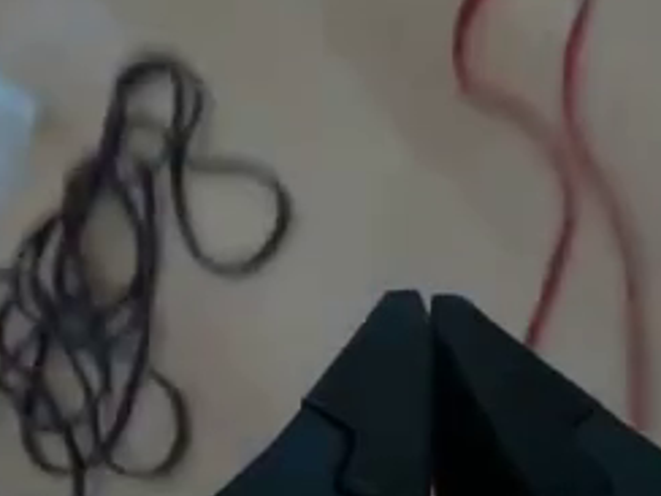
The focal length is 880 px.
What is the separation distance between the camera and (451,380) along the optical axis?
82 millimetres

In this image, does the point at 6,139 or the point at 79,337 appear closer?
the point at 79,337

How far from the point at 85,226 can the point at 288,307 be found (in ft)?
0.254

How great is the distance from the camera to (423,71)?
0.760 ft

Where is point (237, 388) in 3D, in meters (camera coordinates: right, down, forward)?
(-0.024, 0.035, 0.225)

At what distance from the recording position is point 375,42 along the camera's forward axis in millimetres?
242

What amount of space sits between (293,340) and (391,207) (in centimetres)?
4.1

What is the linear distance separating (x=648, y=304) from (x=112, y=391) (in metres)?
0.140

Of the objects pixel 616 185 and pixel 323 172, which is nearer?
pixel 616 185

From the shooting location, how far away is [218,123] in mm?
257

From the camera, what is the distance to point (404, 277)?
21.5 cm

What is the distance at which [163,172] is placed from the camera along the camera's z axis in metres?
0.259

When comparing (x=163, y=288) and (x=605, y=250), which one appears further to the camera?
(x=163, y=288)

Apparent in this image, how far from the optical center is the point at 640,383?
0.184m

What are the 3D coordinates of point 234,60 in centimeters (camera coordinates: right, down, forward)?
(-2.9, -5.6, 26.2)

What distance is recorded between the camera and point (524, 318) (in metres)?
0.199

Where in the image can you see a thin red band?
(556,158)

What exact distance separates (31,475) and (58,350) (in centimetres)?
3.4
